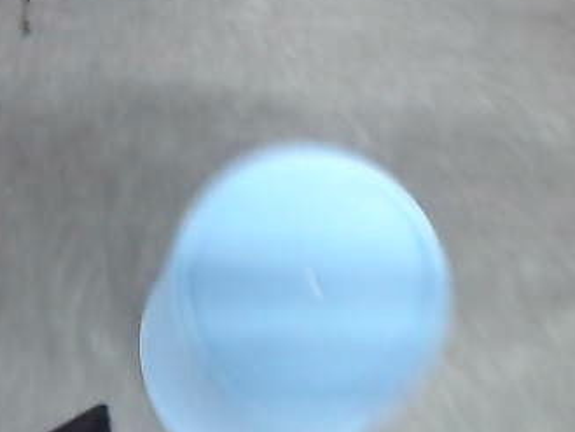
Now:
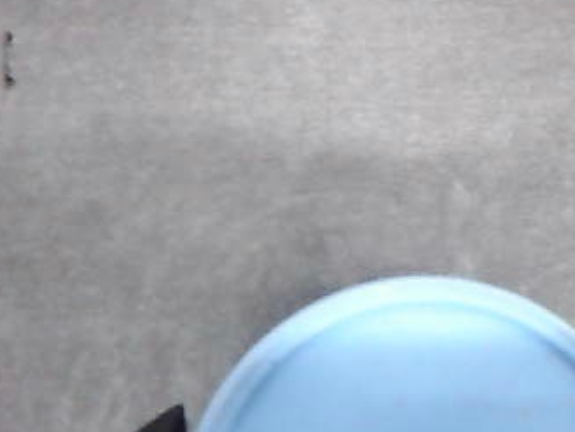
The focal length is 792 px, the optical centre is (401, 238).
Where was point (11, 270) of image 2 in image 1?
[22, 168]
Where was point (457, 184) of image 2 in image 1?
[360, 131]
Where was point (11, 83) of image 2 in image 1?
[27, 31]
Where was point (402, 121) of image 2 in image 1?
[323, 83]
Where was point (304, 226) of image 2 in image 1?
[245, 153]
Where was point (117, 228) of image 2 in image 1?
[104, 144]
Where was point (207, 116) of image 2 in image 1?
[175, 67]
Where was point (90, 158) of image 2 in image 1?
[85, 91]
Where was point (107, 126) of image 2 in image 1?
[99, 69]
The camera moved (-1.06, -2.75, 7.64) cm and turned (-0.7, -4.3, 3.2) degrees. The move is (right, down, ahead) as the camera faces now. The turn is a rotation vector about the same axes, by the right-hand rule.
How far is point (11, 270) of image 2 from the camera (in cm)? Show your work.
Same point in image 1: (22, 168)
Lens distortion: small
Corrected for the turn = (22, 168) rotated by (0.7, 4.3, -3.2) degrees = (89, 180)
Shift in y = 180 − 270 = -90 px
Pixels from centre = 180 − 238 = -58 px
Depth = (focal length × move down − pixels from centre × move ahead) ÷ shift = (792 × (-2.75) − (-58) × 7.64) ÷ (-90) = (-2178 − (-443.12)) ÷ (-90) = -1734.88 ÷ (-90) = 19.3 cm
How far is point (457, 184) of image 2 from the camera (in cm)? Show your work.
Same point in image 1: (360, 131)
Lens distortion: small
Corrected for the turn = (360, 131) rotated by (0.7, 4.3, -3.2) degrees = (413, 122)
Shift in y = 122 − 184 = -62 px
Pixels from centre = 122 − 238 = -116 px
Depth = (focal length × move down − pixels from centre × move ahead) ÷ shift = (792 × (-2.75) − (-116) × 7.64) ÷ (-62) = (-2178 − (-886.24)) ÷ (-62) = -1291.76 ÷ (-62) = 20.8 cm
